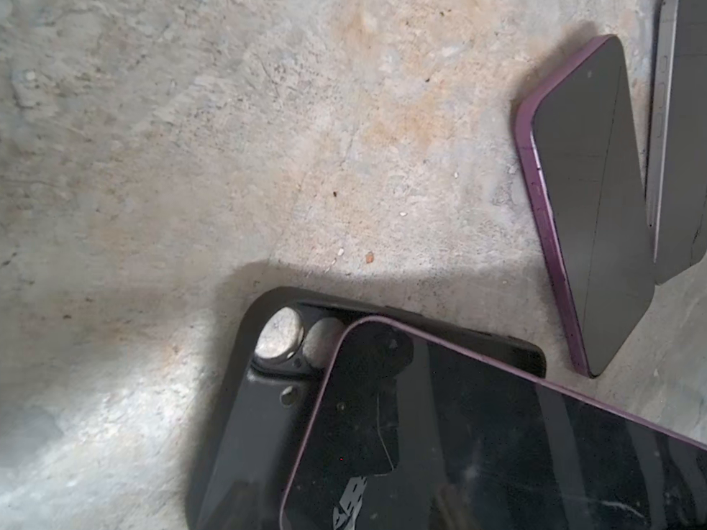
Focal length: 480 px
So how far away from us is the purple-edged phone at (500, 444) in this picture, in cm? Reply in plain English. The estimated depth of the purple-edged phone at (500, 444) from the camera is 15 cm.
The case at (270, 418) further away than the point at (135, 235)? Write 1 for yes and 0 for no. 1
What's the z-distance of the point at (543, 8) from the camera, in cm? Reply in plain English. The camera is separated from the point at (543, 8) by 19 cm.
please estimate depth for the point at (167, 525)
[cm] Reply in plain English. Looking through the camera, the point at (167, 525) is about 14 cm away.
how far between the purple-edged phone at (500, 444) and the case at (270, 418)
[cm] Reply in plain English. distance from the purple-edged phone at (500, 444) to the case at (270, 418) is roughly 7 cm
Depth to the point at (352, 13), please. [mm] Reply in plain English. Looking through the camera, the point at (352, 13) is about 140 mm away.
